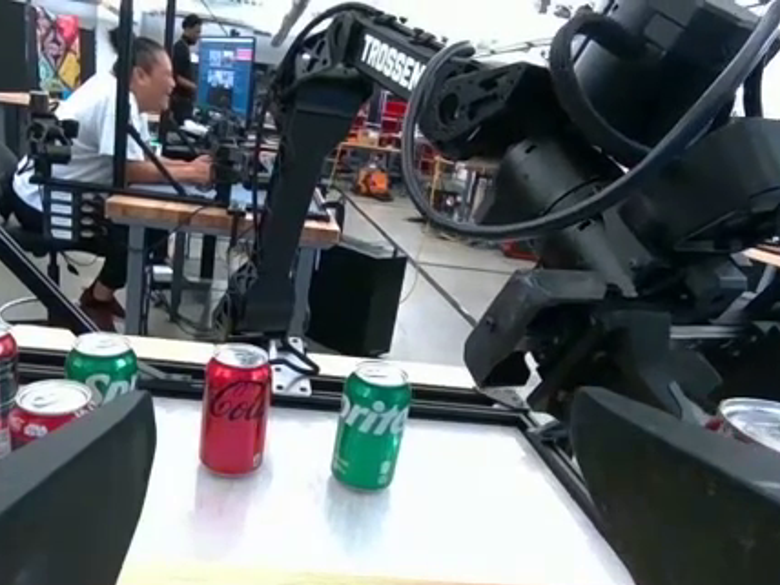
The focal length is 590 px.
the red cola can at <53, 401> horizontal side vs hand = left
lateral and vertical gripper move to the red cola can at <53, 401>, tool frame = left: 20.8 cm, down: 15.9 cm
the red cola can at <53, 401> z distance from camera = 45.4 cm
